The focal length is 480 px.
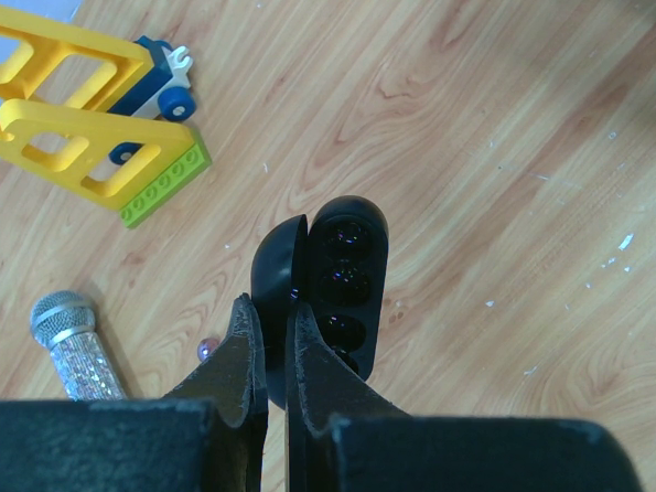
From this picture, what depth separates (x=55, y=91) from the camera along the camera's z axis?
0.447 metres

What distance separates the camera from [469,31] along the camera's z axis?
11.38 inches

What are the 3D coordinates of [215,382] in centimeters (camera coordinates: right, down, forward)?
(-2.0, 2.4, 8.2)

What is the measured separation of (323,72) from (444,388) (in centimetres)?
21.8

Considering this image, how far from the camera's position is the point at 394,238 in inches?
11.66

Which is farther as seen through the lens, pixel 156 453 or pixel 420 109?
pixel 420 109

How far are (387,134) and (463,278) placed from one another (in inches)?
3.97

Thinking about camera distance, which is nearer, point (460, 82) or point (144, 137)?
point (460, 82)

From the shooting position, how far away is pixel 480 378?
268mm

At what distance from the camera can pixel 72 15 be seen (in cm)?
45.5

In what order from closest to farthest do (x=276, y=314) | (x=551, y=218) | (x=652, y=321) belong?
(x=276, y=314) < (x=652, y=321) < (x=551, y=218)

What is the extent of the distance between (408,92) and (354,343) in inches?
7.82

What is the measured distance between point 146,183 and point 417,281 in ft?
0.743

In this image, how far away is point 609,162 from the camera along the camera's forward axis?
25.3cm

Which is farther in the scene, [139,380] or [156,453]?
[139,380]

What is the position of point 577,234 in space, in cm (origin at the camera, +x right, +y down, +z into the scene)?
(12.7, -0.6, 25.6)

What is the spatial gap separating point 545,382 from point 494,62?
17.8cm

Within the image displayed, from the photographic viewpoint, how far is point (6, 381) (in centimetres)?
45.1

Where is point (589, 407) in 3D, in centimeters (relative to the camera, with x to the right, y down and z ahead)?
(12.8, 8.0, 24.5)

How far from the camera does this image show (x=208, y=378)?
0.275 feet

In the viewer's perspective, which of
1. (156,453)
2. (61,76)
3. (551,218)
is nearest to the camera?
(156,453)

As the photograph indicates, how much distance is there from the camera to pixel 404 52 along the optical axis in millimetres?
305
